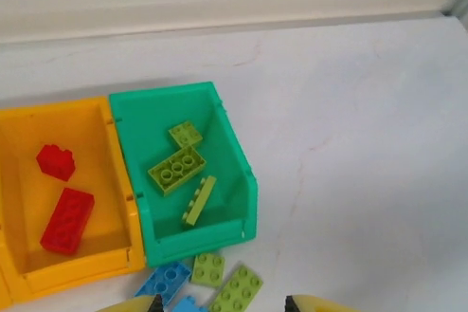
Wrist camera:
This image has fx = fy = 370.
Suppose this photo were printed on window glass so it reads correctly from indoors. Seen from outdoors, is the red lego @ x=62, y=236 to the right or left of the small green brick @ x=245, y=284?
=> Right.
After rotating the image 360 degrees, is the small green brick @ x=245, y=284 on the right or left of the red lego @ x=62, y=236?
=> Right.
